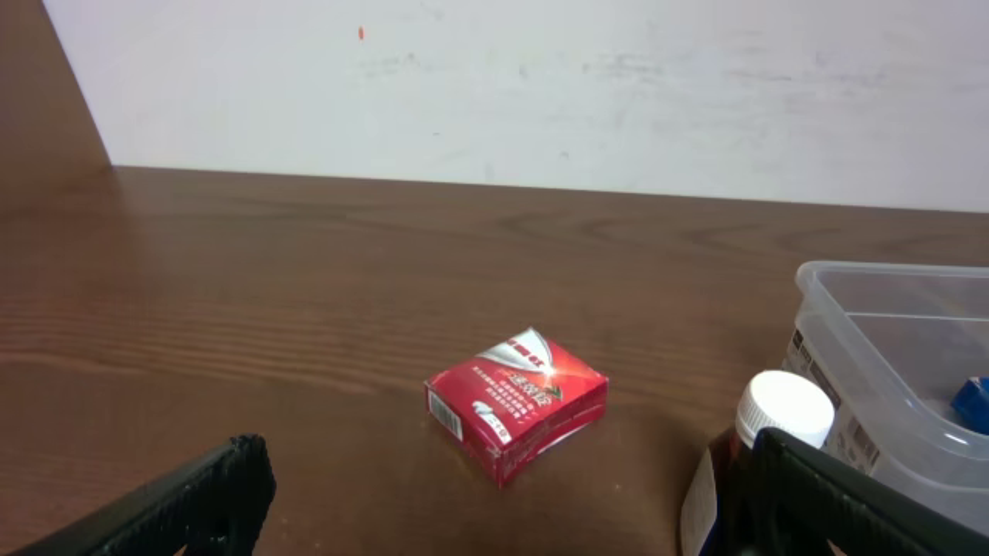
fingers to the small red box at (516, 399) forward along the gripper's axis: 6 in
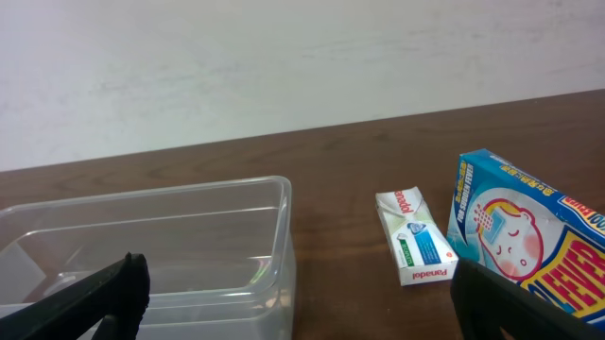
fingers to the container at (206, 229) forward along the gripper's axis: 8 in
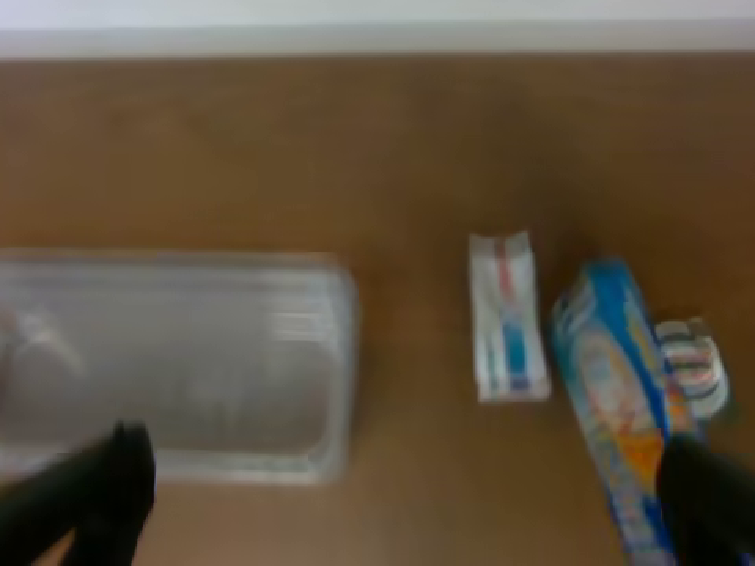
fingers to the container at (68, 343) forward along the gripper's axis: 11 in
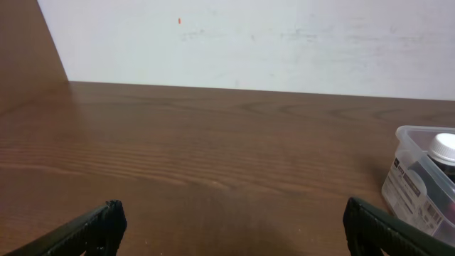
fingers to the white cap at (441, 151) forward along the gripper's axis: 5 in
